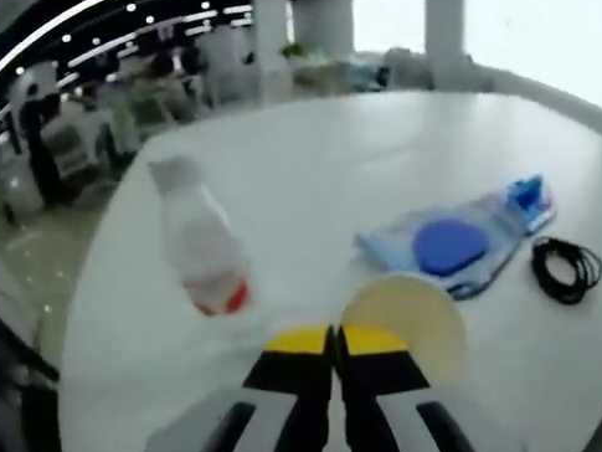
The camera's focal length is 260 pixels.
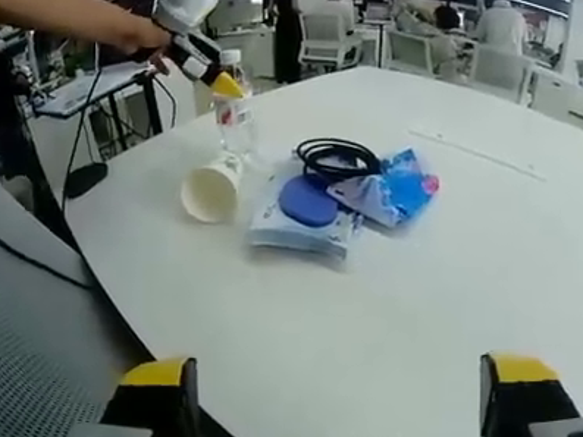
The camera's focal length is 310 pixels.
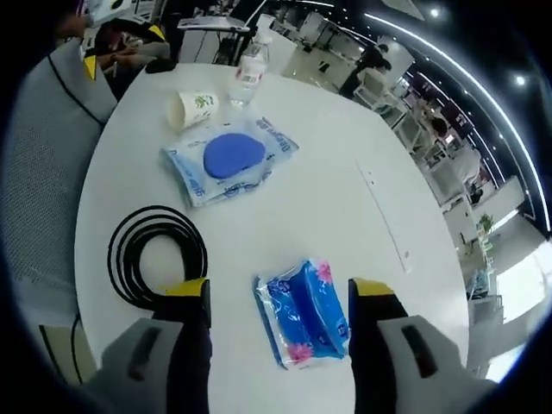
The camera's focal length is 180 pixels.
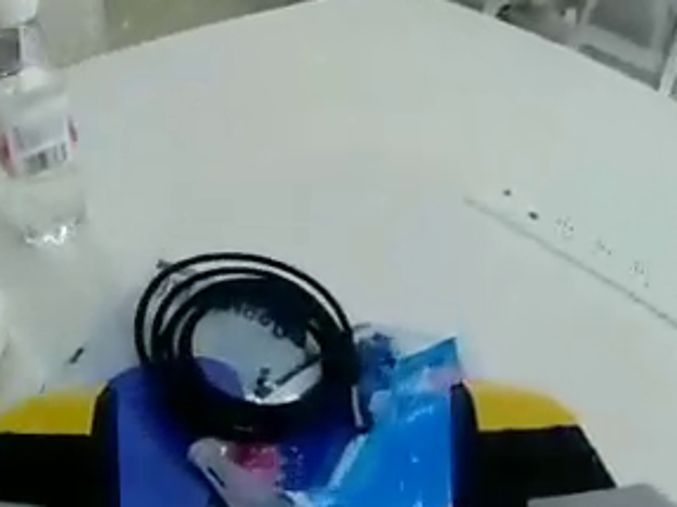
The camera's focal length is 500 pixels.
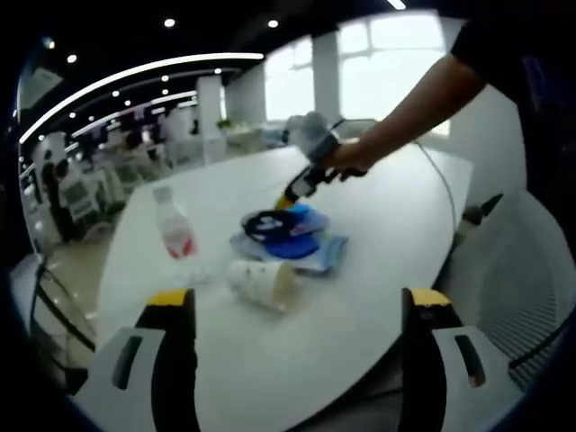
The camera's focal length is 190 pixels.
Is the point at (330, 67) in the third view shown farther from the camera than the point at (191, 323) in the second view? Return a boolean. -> true
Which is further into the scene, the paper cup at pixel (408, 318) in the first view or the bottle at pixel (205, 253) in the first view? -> the bottle
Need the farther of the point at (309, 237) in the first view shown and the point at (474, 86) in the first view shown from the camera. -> the point at (474, 86) in the first view shown
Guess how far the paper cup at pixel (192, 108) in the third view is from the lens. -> about 9.3 inches
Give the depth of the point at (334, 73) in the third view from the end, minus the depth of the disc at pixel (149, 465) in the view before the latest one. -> 132.3 inches
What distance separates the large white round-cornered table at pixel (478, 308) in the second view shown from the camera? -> about 9.4 inches
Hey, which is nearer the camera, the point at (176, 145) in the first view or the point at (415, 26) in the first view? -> the point at (176, 145) in the first view
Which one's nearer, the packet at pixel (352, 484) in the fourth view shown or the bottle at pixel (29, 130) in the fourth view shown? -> the packet
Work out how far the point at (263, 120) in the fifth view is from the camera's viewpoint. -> about 180.7 inches
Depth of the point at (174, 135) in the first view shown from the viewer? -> about 31.4 inches
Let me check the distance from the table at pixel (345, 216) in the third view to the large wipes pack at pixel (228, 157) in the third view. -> about 9.0 inches
